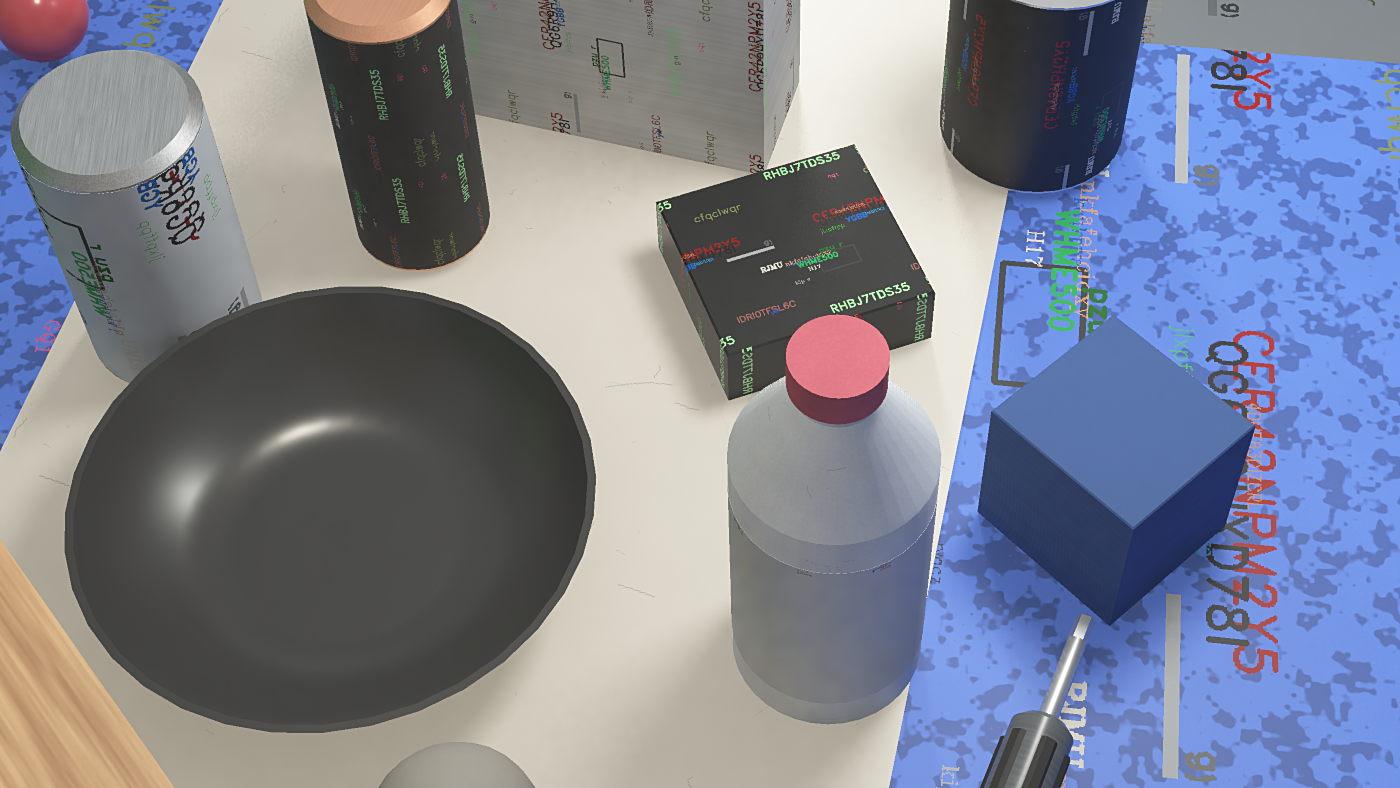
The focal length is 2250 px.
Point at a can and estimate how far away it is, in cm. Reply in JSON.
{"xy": [133, 202], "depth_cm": 76.3}
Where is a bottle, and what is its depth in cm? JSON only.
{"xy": [831, 528], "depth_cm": 66.8}
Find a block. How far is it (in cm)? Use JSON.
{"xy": [1112, 468], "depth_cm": 74.6}
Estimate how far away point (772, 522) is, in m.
0.674
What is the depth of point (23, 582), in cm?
40.8
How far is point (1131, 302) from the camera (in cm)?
86.7
